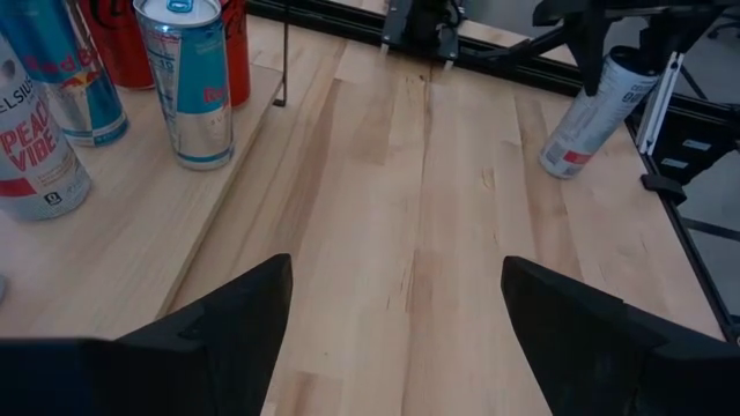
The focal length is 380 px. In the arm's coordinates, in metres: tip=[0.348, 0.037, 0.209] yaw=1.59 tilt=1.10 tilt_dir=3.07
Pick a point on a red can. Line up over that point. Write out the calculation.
Red can: at (119, 53)
Going straight down, the gripper lands: below the image
Error right in the image ≈ -0.229 m
Error up in the image ≈ 0.276 m
Image right, in the arm's axes = (cos(yaw), sin(yaw)) = (cos(1.59), sin(1.59)) = (-0.019, 1.000)
Image up, in the arm's axes = (-sin(yaw), cos(yaw)) = (-1.000, -0.019)
Move = error right * image right + error up * image up = -0.229 * (-0.019, 1.000) + 0.276 * (-1.000, -0.019) = (-0.272, -0.234) m
Goal = tip + move = (0.348, 0.037) + (-0.272, -0.234) = (0.076, -0.197) m
Distance to move = sqrt((-0.272)^2 + (-0.234)^2) = 0.359 m
Lined up before moving (within 0.02 m)? 0.359 >= 0.02, so no
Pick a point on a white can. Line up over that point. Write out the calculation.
White can: at (44, 179)
Going straight down, the gripper lands: below the image
Error right in the image ≈ -0.217 m
Error up in the image ≈ 0.126 m
Image right, in the arm's axes = (cos(yaw), sin(yaw)) = (cos(1.59), sin(1.59)) = (-0.019, 1.000)
Image up, in the arm's axes = (-sin(yaw), cos(yaw)) = (-1.000, -0.019)
Move = error right * image right + error up * image up = -0.217 * (-0.019, 1.000) + 0.126 * (-1.000, -0.019) = (-0.122, -0.219) m
Goal = tip + move = (0.348, 0.037) + (-0.122, -0.219) = (0.226, -0.182) m
Distance to move = sqrt((-0.122)^2 + (-0.219)^2) = 0.251 m
Lined up before moving (within 0.02 m)? 0.251 >= 0.02, so no
